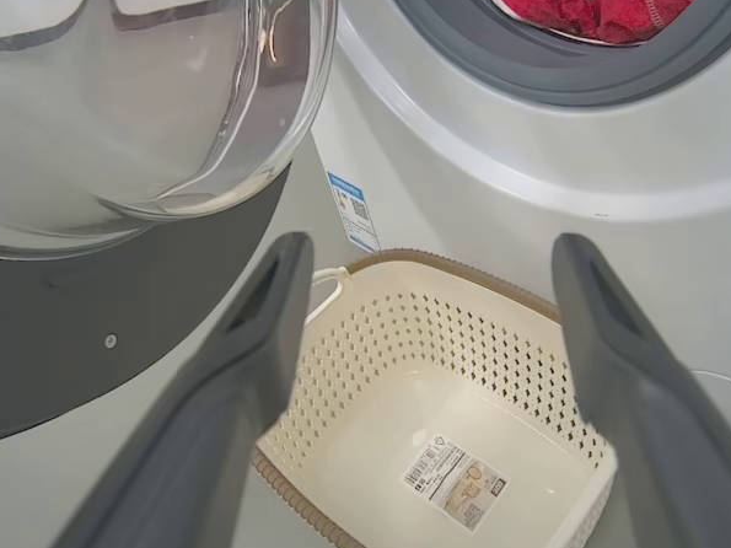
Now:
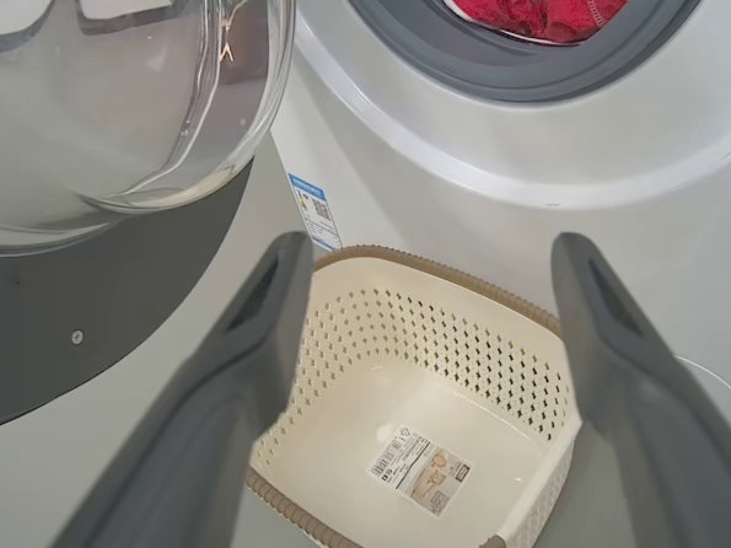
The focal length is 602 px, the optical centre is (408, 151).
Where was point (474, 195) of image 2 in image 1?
[518, 202]
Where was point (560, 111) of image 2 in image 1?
[613, 116]
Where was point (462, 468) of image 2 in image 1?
[498, 482]
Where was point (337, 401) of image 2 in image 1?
[371, 405]
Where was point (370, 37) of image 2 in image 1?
[413, 35]
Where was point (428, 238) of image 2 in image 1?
[468, 243]
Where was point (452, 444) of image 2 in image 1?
[488, 456]
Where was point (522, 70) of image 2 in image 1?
[573, 73]
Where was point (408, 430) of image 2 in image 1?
[443, 439]
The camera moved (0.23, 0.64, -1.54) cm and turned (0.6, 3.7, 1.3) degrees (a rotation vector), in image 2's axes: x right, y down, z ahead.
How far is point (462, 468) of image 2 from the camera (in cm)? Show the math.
Match in image 1: (498, 482)
Lens distortion: small
Corrected for the turn = (498, 482) rotated by (-0.6, -3.7, -1.3) degrees = (467, 486)
Shift in y = 486 - 468 = 18 px
Pixels from centre = 486 - 151 = 335 px
Depth = (focal length · move down - pixels from centre · move ahead) / shift = (602 · 0.64 - 335 · (-1.54)) / 18 = (385.28 - (-515.9)) / 18 = 901.18 / 18 = 50.1 cm
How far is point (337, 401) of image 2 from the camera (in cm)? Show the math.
Match in image 1: (371, 405)
Lens distortion: small
Corrected for the turn = (371, 405) rotated by (-0.6, -3.7, -1.3) degrees = (337, 415)
Shift in y = 415 - 401 = 14 px
Pixels from centre = 415 - 151 = 264 px
Depth = (focal length · move down - pixels from centre · move ahead) / shift = (602 · 0.64 - 264 · (-1.54)) / 14 = (385.28 - (-406.56)) / 14 = 791.84 / 14 = 56.6 cm
